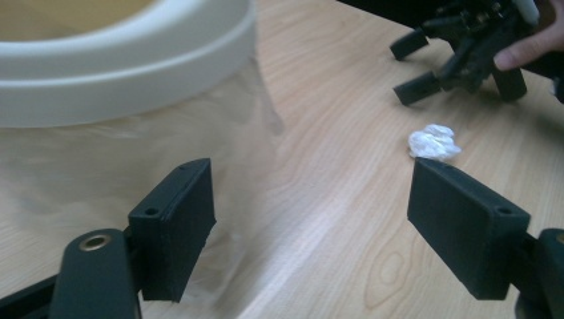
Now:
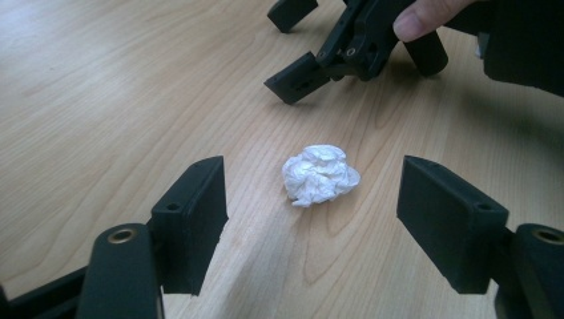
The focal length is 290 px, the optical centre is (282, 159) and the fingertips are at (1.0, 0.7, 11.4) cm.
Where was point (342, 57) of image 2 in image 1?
[456, 75]
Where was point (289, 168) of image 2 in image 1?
[416, 136]
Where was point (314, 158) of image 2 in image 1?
[434, 131]
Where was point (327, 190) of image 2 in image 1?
[442, 150]
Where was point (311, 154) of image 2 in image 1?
[433, 128]
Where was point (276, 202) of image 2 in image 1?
[401, 158]
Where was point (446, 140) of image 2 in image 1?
[519, 147]
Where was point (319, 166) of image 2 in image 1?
[437, 137]
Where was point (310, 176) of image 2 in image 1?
[430, 141]
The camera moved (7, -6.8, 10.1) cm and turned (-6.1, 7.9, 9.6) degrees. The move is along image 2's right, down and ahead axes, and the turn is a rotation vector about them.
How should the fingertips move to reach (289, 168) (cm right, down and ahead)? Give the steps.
Match in image 1: (416, 136)
Lens distortion: small
With the camera's turn undone = (416, 136) rotated by (6.1, -7.9, -9.6) degrees = (364, 88)
Parallax in y = 88 - 168 = -80 px
Pixels from centre = 88 - 159 = -71 px
Depth = (focal length · move down - pixels from centre · move ahead) / parallax = (290 · (-6.8) - (-71) · 10.1) / (-80) = (-1972 - (-717.1)) / (-80) = -1254.9 / (-80) = 15.7 cm
Right of the camera = (x - centre x) · depth / focal length = (289 - 282) · 15.7 / 290 = 0.4 cm
Down from the camera = (y - centre y) · depth / focal length = (168 - 159) · 15.7 / 290 = 0.5 cm
From the fingertips = (right, down, depth) - fingertips = (0.4, 0.5, 15.7) - (1.0, 0.7, 11.4) = (-0.6, -0.2, 4.3) cm
Between the fingers? no
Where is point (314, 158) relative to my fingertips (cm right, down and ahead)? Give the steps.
Match in image 1: (434, 131)
Lens distortion: small
With the camera's turn undone = (434, 131) rotated by (6.1, -7.9, -9.6) degrees = (380, 81)
Parallax in y = 81 - 158 = -77 px
Pixels from centre = 81 - 159 = -78 px
Depth = (focal length · move down - pixels from centre · move ahead) / parallax = (290 · (-6.8) - (-78) · 10.1) / (-77) = (-1972 - (-787.8)) / (-77) = -1184.2 / (-77) = 15.4 cm
Right of the camera = (x - centre x) · depth / focal length = (314 - 282) · 15.4 / 290 = 1.7 cm
Down from the camera = (y - centre y) · depth / focal length = (158 - 159) · 15.4 / 290 = -0.1 cm
From the fingertips = (right, down, depth) - fingertips = (1.7, -0.1, 15.4) - (1.0, 0.7, 11.4) = (0.7, -0.8, 4.0) cm
Between the fingers? no
